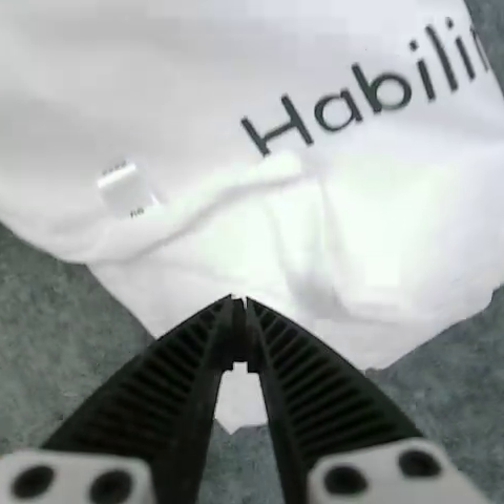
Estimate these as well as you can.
The estimated width of the small sewn label located at (126, 191) is 17 millimeters.
Seen from the camera, the small sewn label located at (126, 191) lies at a depth of 177 millimeters.
